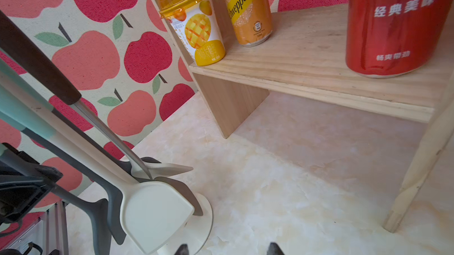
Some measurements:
Operator: Robot, how far forward along the approach axis is the orange can at pixel (248,6) from your fingertips? I need it in centimeters. Just the number.
Robot: 28.0
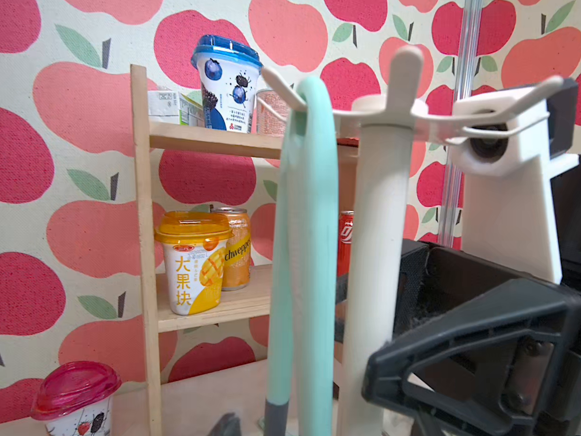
Operator: Robot, how far forward along the approach axis is the blue-lidded cup at pixel (227,62) from your fingertips? I need it in centimeters. Just the number.
Robot: 40.9
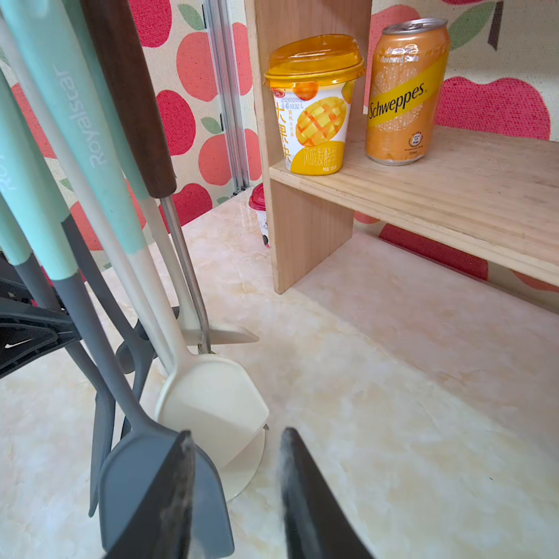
Operator: Robot, how far forward along the approach axis is the orange can at pixel (413,45) from your fingertips? I need it in centimeters. Just the number.
Robot: 27.0
